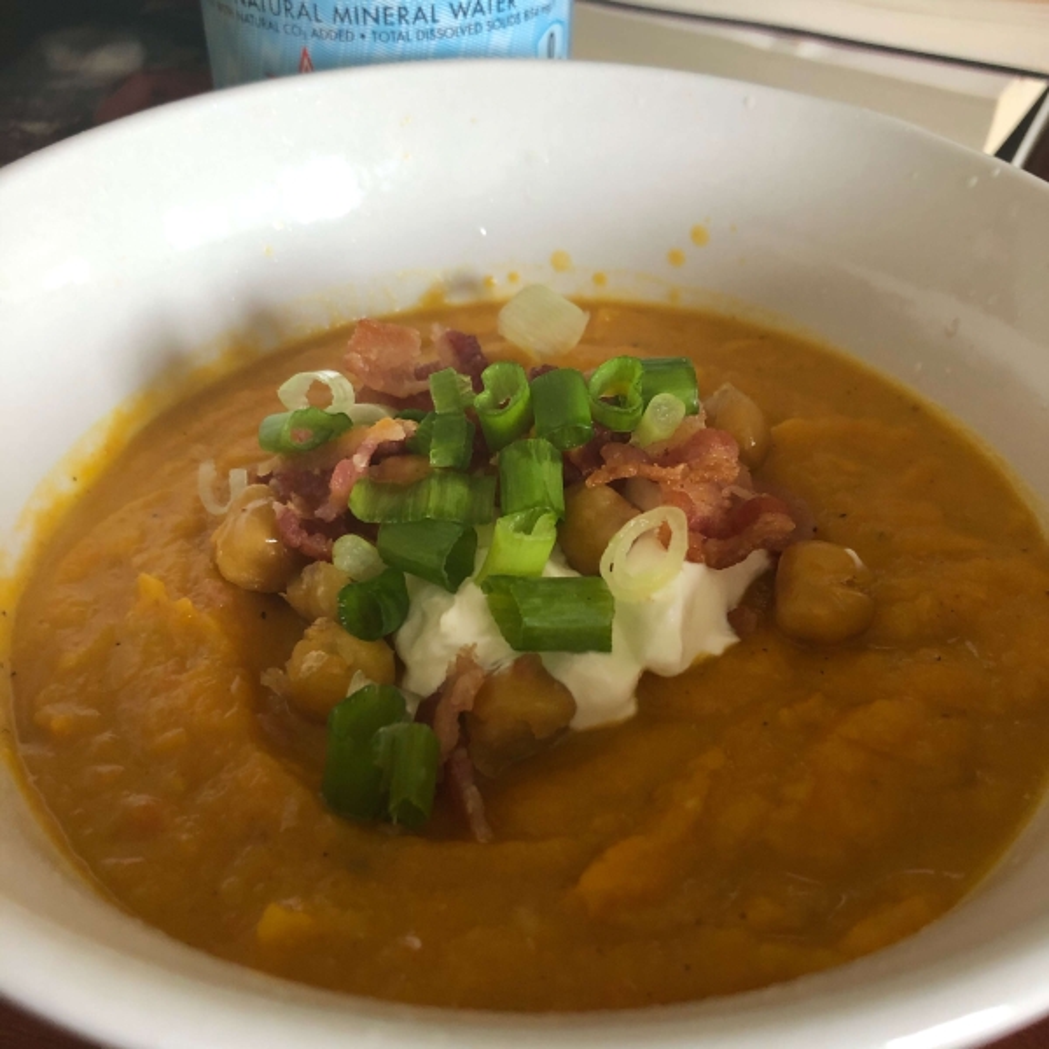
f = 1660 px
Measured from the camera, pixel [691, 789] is 0.166 m away.
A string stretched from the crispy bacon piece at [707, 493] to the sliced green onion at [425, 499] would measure 0.032 m.
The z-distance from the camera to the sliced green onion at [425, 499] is 0.181 m.
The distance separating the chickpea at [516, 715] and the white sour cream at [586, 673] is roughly 0.009 m.
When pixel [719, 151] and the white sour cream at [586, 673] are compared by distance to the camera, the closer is the white sour cream at [586, 673].
